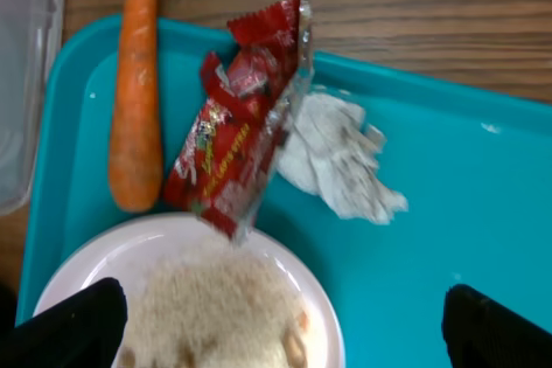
Interpolating halfway from the carrot toward the red wrapper, is the new point to the right or left of where you started?
right
If you average the pixel positions of the carrot and the red wrapper, is the result to the right or left of the red wrapper?
left
If the robot was trying to centre the white plate at (146, 241), did its aim overshoot to the left?
no
